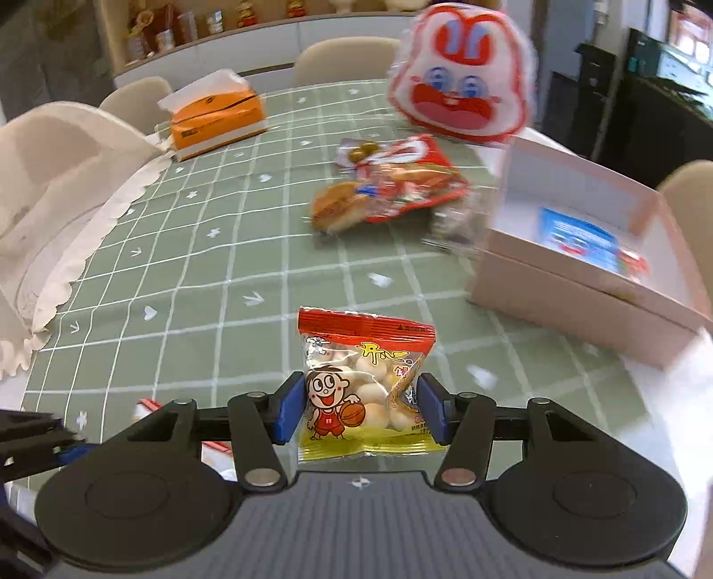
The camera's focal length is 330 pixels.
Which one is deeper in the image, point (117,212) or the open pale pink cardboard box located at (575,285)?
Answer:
point (117,212)
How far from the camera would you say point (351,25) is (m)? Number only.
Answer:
0.956
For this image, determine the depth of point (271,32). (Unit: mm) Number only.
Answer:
942
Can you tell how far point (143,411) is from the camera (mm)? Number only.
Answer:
187
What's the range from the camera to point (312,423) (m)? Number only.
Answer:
0.121
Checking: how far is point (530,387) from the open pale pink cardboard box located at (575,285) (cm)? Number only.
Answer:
7.3
